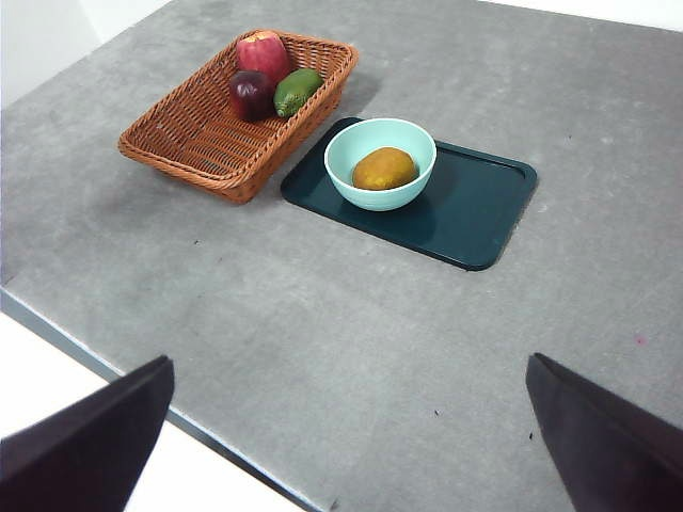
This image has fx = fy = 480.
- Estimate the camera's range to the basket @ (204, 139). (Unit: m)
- 0.65 m
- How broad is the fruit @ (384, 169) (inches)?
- 3 in
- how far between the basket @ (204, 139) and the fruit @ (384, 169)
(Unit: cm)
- 27 cm
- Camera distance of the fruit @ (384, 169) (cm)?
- 52 cm
